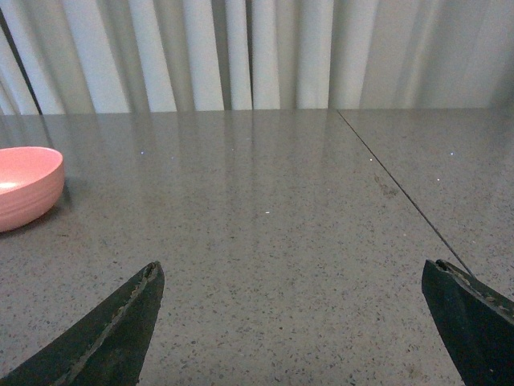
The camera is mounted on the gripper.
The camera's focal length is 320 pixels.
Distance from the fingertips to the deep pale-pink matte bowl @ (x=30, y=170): 41.9 cm.
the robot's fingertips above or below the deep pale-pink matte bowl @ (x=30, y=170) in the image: Below.
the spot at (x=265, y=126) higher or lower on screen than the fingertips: Higher.
